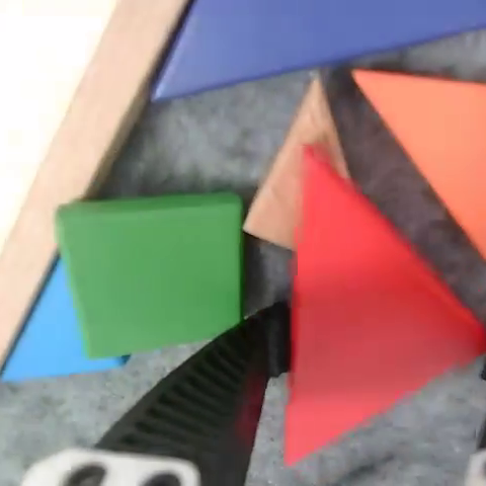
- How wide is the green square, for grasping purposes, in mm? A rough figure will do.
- 36 mm.
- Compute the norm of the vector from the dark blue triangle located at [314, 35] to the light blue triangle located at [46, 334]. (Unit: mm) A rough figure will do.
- 92 mm.
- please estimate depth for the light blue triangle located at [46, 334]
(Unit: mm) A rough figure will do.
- 111 mm.
